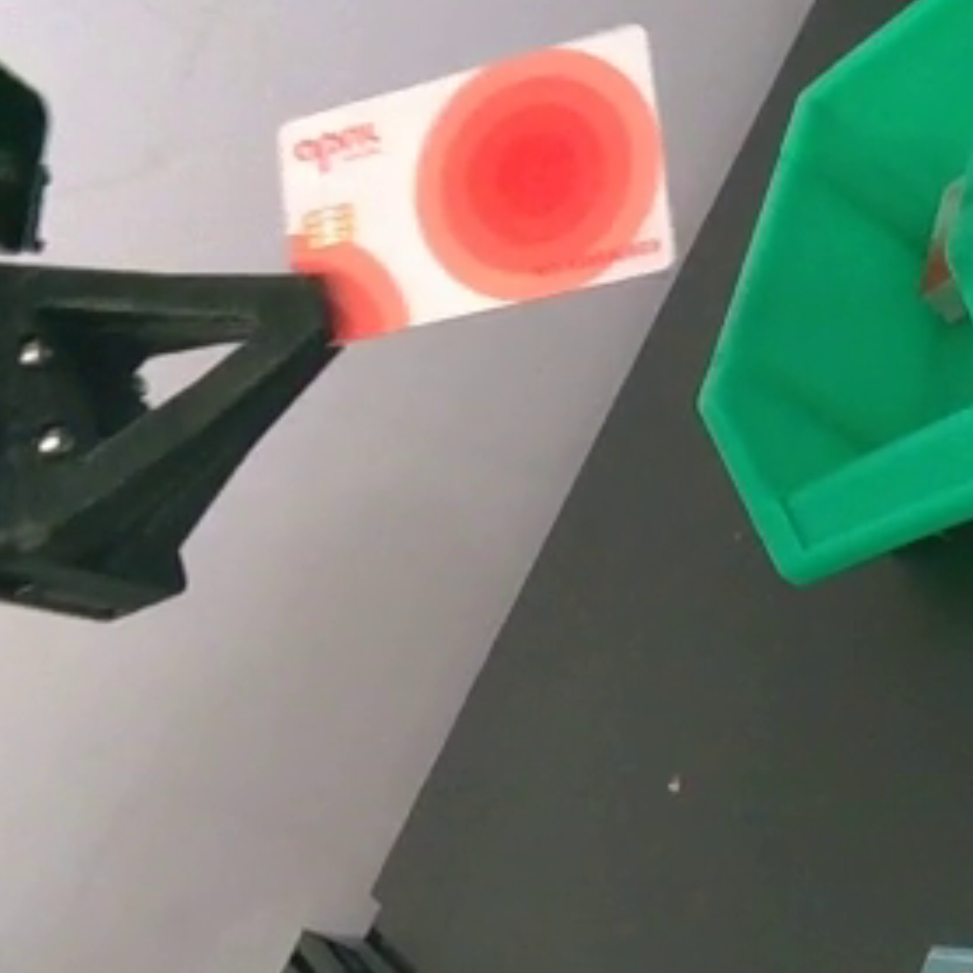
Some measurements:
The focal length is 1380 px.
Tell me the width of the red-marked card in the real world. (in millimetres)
50 millimetres
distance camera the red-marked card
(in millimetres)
284 millimetres
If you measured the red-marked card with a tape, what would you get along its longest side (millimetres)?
80 millimetres
